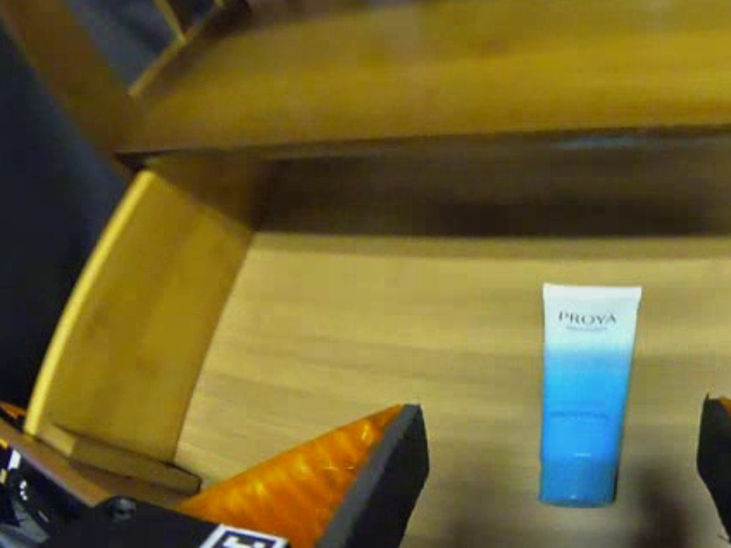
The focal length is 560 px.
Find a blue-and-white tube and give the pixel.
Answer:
[587, 392]

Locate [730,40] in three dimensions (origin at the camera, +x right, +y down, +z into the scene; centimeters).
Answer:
(14.4, -10.9, 17.6)

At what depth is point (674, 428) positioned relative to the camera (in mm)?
218

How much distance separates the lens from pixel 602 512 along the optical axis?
0.717ft

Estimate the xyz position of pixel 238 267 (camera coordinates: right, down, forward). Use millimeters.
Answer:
(-89, -2, 387)

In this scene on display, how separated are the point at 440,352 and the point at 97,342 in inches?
7.58

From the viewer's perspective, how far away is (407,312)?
31.2 centimetres

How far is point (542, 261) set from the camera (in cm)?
28.8

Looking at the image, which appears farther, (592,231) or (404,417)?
(592,231)

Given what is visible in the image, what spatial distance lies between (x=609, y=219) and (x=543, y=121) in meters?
0.12

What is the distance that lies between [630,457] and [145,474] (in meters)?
0.26

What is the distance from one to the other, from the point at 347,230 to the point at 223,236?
0.280ft

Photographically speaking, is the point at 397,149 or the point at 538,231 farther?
the point at 538,231

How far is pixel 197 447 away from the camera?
33.7 cm

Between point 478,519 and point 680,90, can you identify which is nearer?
point 680,90

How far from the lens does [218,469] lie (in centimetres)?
32.3

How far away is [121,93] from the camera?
0.30 m

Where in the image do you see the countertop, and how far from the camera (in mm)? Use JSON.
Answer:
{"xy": [568, 61], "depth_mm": 206}

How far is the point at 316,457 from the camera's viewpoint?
0.428 ft
